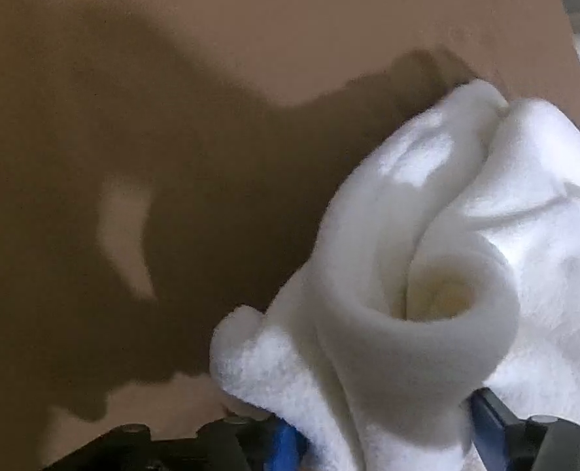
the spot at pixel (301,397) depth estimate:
0.117m
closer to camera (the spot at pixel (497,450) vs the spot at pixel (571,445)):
The spot at pixel (571,445)
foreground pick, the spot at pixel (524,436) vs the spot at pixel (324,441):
The spot at pixel (524,436)
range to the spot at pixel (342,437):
0.118m
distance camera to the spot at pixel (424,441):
0.115m
